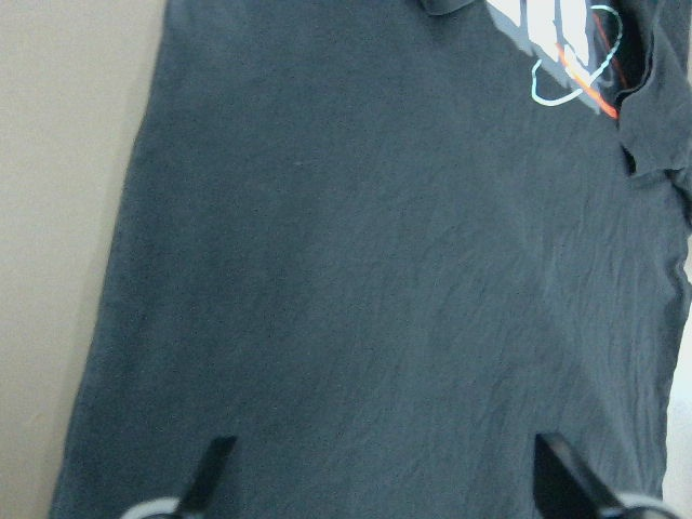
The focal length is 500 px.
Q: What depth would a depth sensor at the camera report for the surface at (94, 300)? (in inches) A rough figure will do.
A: It's about 8 inches away.
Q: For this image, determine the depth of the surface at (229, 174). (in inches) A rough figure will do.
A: Its depth is about 10 inches.
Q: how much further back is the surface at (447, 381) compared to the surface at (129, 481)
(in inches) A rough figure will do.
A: Approximately 4 inches.
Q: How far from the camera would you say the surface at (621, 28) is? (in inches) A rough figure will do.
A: The camera is 18 inches from the surface at (621, 28).
